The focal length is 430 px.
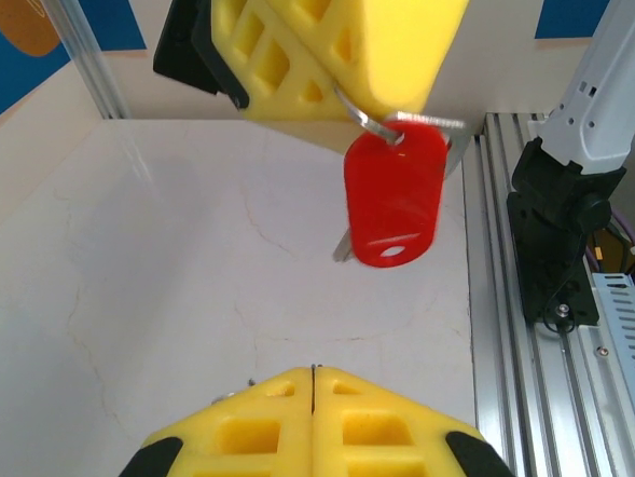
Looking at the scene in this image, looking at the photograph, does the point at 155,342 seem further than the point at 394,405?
Yes

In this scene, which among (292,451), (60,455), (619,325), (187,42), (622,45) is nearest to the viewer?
(292,451)

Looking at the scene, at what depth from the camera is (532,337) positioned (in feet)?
1.459

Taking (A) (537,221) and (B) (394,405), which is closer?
(B) (394,405)

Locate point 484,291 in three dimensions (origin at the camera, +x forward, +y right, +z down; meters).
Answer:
(0.486, 0.190, 0.061)

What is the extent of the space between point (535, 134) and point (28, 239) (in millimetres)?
799

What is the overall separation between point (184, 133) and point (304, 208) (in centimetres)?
33.0

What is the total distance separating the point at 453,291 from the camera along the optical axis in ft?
1.599

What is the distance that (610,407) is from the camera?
1.266ft

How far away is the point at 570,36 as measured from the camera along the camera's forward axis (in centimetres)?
61.7

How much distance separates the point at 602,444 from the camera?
36.7 cm

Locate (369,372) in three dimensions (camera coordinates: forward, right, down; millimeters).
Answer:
(431, 52, 135)

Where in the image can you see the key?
(344, 248)

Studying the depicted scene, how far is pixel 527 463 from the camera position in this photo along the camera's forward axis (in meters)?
0.364

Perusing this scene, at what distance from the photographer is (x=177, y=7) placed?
0.131m

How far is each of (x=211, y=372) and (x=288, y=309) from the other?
0.357 ft

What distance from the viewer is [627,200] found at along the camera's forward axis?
1.830 ft

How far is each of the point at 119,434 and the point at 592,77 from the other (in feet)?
1.774
